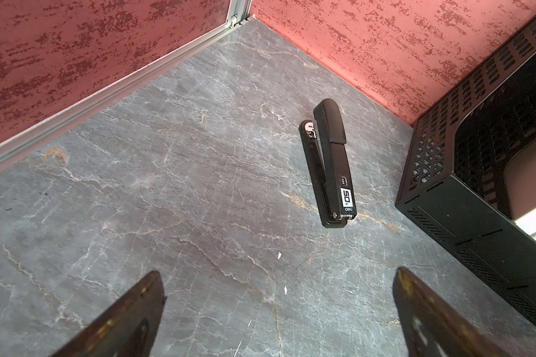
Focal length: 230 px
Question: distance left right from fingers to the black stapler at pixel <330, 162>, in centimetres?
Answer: 6 centimetres right.

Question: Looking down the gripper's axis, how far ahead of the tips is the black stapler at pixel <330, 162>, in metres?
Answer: ~0.17 metres.

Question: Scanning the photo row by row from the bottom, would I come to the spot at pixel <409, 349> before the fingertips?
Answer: Yes.

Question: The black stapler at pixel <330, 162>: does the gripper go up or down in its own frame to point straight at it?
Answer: Down.

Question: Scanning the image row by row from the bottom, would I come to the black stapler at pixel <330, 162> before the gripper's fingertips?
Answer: No.

